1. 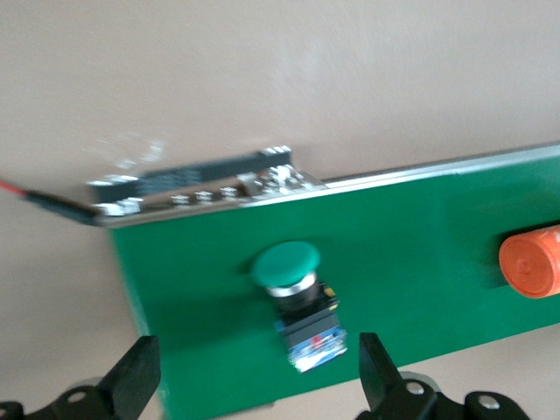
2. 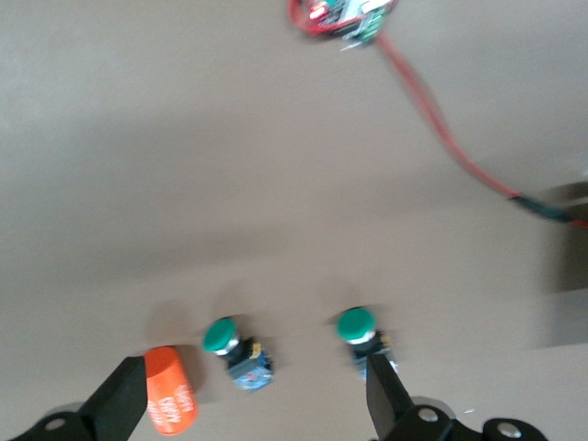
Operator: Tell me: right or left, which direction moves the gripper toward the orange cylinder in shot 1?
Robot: right
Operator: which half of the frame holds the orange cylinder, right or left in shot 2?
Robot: left
